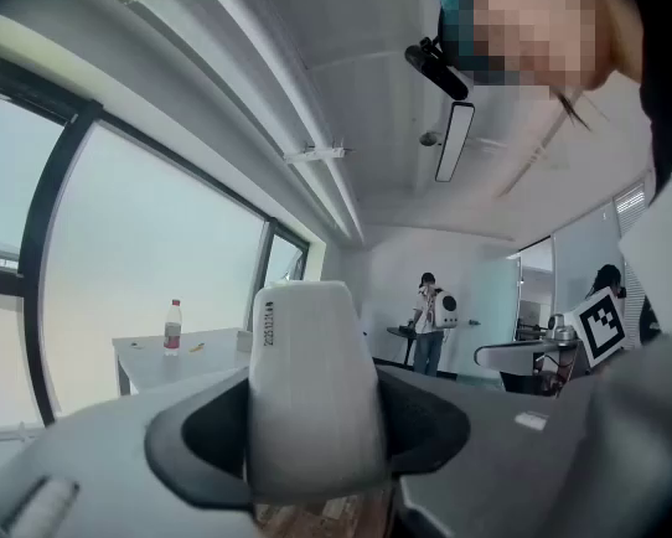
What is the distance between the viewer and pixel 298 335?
0.10m

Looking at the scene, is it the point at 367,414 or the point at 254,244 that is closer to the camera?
the point at 367,414

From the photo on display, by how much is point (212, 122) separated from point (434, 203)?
11.542ft

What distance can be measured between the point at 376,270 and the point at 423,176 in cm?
177.0

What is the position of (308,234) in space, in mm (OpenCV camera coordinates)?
(-338, -423, 2262)

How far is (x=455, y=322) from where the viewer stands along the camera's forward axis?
1.92m

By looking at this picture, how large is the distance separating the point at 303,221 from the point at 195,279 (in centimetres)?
116.7

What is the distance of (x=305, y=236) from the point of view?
234.3cm

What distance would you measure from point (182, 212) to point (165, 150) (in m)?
0.41

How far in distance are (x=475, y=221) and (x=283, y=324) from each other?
3941 millimetres

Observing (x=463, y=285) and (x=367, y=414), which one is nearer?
(x=367, y=414)

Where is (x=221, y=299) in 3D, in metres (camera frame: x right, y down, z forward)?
(-0.958, 0.252, 1.377)

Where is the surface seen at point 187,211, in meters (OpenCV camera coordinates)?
(-0.986, -0.407, 1.010)

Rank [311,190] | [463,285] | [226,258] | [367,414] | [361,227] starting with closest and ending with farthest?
[367,414] < [226,258] < [311,190] < [361,227] < [463,285]

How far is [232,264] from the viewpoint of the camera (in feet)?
4.83

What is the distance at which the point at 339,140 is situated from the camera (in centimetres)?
235.9

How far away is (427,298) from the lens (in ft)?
7.08

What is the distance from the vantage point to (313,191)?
1.73m

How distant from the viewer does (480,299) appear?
2742 millimetres

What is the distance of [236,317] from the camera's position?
5.124ft

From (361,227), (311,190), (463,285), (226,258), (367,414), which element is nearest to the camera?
(367,414)

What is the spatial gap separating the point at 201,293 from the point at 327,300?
1481mm

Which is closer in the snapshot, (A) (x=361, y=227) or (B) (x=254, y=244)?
(B) (x=254, y=244)
